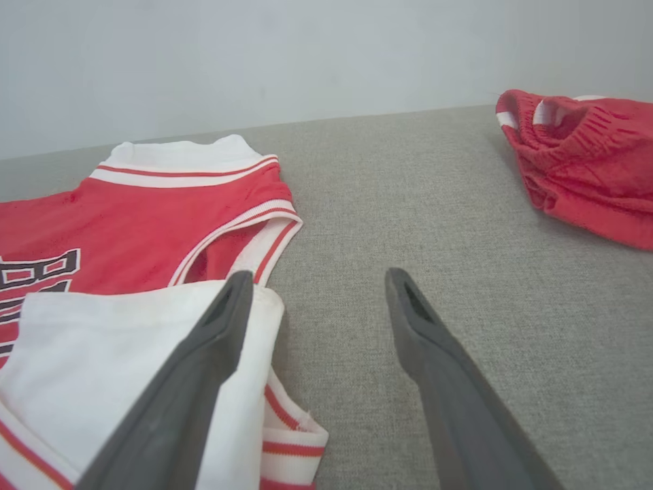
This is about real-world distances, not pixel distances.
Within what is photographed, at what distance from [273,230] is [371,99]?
0.395 meters

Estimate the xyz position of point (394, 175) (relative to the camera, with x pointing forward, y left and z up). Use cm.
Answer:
(25.0, -5.0, 5.1)

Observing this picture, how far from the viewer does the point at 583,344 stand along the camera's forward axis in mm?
136

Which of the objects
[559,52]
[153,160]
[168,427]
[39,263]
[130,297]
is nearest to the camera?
[168,427]

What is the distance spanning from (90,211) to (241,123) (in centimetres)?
36.2

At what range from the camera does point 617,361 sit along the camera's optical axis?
12.9 centimetres

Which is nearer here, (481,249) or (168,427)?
(168,427)

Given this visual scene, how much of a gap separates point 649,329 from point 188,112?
607 millimetres

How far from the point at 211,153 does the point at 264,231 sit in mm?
130

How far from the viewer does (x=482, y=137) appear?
0.292m

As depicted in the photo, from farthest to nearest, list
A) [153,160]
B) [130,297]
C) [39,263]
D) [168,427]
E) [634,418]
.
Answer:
[153,160]
[39,263]
[130,297]
[634,418]
[168,427]

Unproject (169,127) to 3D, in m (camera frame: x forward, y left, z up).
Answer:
(0.568, 0.261, 0.195)

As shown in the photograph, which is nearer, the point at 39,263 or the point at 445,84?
the point at 39,263

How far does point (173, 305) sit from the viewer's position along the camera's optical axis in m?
0.165

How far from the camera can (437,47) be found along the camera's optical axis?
0.482 m

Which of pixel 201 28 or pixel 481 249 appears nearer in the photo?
pixel 481 249

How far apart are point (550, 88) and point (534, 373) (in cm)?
52.8

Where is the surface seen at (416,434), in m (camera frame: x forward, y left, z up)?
(0.118, -0.034, -0.071)

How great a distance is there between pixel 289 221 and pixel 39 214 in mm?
203

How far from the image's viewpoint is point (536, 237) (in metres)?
0.185

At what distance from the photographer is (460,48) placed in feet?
1.575

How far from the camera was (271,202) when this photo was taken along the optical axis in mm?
211

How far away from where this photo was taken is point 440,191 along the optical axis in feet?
0.747
